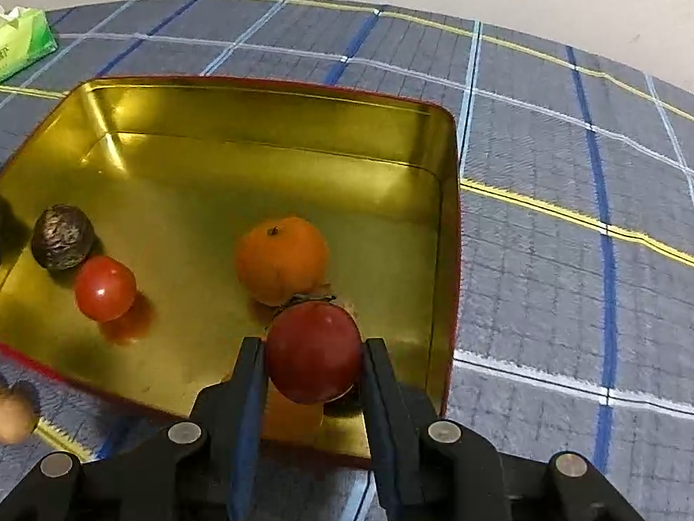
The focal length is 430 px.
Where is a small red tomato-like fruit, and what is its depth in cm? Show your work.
Position in the image: (312, 348)
Opposite edges: (313, 300), (313, 403)
Apparent span = 403 - 300 = 103 px
Real span ≈ 2.8 cm
Depth = focal length · real span / apparent span = 430 · 2.8 / 103 = 11.7 cm
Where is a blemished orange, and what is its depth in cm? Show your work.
Position in the image: (281, 257)
Opposite edges: (238, 278), (324, 240)
Apparent span = √((324 - 238)² + (278 - 240)²) = 94 px
Real span ≈ 4.1 cm
Depth = focal length · real span / apparent span = 430 · 4.1 / 94 = 18.8 cm
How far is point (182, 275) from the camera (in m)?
0.209
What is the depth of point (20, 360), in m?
0.136
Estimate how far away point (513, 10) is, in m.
0.451
